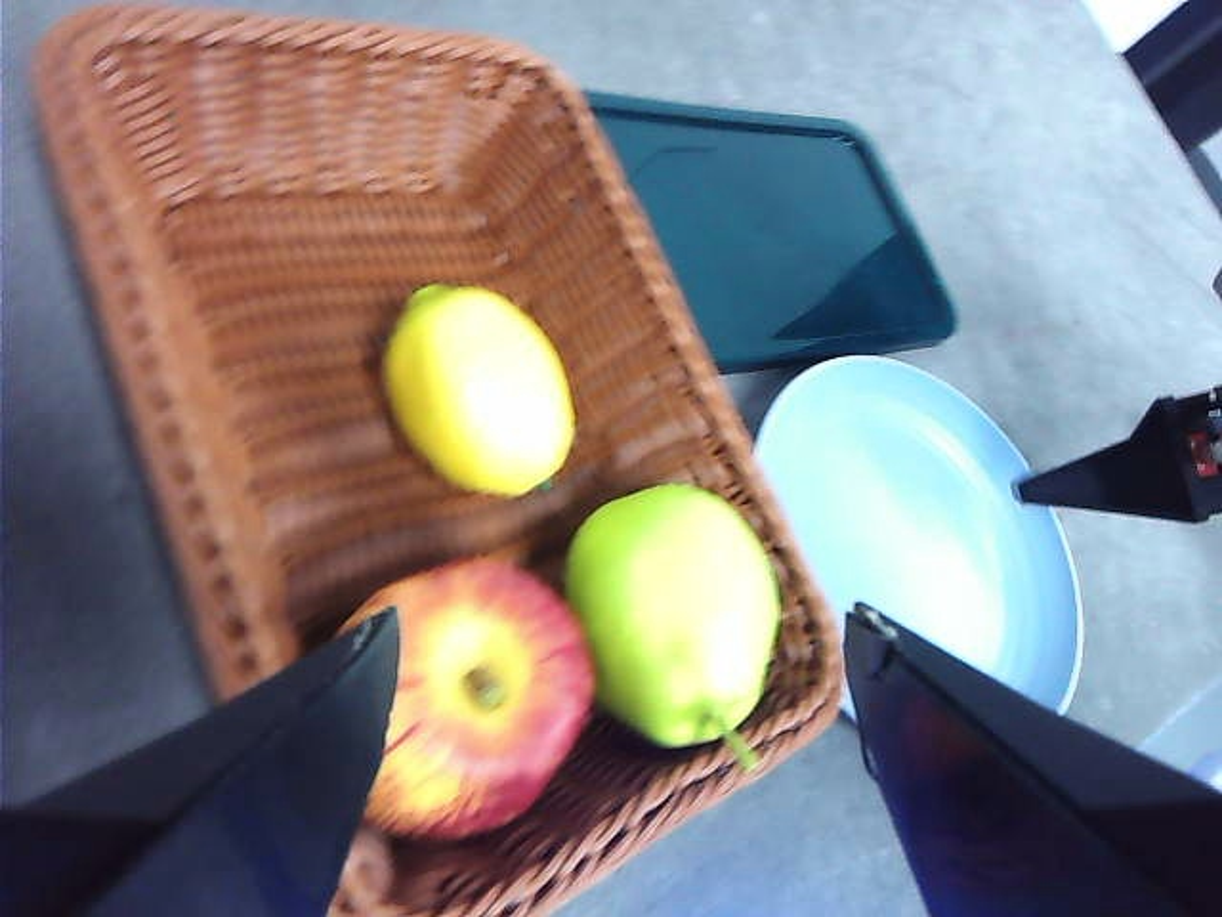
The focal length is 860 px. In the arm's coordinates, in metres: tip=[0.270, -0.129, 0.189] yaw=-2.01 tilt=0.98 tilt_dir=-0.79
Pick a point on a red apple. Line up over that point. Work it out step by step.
Red apple: pixel (476, 690)
Spot straight below the gripper: (365, 810)
Gap right in the image: about 0.010 m
Gap up in the image: about 0.020 m
Image right, in the arm's axes = (cos(yaw), sin(yaw)) = (cos(-2.01), sin(-2.01)) = (-0.425, -0.905)
Image up, in the arm's axes = (-sin(yaw), cos(yaw)) = (0.905, -0.425)
Move = gap right * image right + gap up * image up = 0.010 * (-0.425, -0.905) + 0.020 * (0.905, -0.425) = (0.014, -0.018) m
Goal = tip + move = (0.270, -0.129) + (0.014, -0.018) = (0.284, -0.147) m
Distance to move = sqrt(0.014^2 + (-0.018)^2) = 0.023 m
Lined up already (within 0.02 m)? 0.023 >= 0.02, so no
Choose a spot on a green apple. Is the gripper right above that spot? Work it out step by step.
Green apple: pixel (674, 610)
Spot straight below the gripper: (365, 810)
Gap right in the image: about 0.068 m
Gap up in the image: about 0.051 m
Image right, in the arm's axes = (cos(yaw), sin(yaw)) = (cos(-2.01), sin(-2.01)) = (-0.425, -0.905)
Image up, in the arm's axes = (-sin(yaw), cos(yaw)) = (0.905, -0.425)
Move = gap right * image right + gap up * image up = 0.068 * (-0.425, -0.905) + 0.051 * (0.905, -0.425) = (0.017, -0.083) m
Goal = tip + move = (0.270, -0.129) + (0.017, -0.083) = (0.287, -0.212) m
Distance to move = sqrt(0.017^2 + (-0.083)^2) = 0.085 m
Lined up (within 0.02 m)? 0.085 >= 0.02, so no
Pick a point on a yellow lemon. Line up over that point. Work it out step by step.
Yellow lemon: pixel (476, 388)
Spot straight below the gripper: (365, 810)
Gap right in the image: about 0.004 m
Gap up in the image: about 0.120 m
Image right, in the arm's axes = (cos(yaw), sin(yaw)) = (cos(-2.01), sin(-2.01)) = (-0.425, -0.905)
Image up, in the arm's axes = (-sin(yaw), cos(yaw)) = (0.905, -0.425)
Move = gap right * image right + gap up * image up = 0.004 * (-0.425, -0.905) + 0.120 * (0.905, -0.425) = (0.107, -0.055) m
Goal = tip + move = (0.270, -0.129) + (0.107, -0.055) = (0.377, -0.184) m
Distance to move = sqrt(0.107^2 + (-0.055)^2) = 0.120 m
Lined up already (within 0.02 m)? 0.120 >= 0.02, so no
